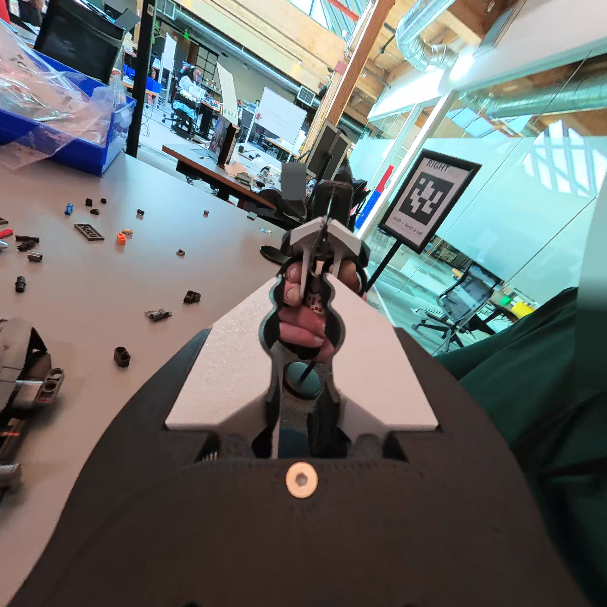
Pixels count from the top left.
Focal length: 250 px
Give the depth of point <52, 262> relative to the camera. 0.247 meters
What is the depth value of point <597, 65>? 2.392 meters
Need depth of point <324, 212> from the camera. 0.304 meters
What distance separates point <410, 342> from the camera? 0.087 meters
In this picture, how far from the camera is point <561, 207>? 1.631 meters
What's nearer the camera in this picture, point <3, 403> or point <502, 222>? point <3, 403>
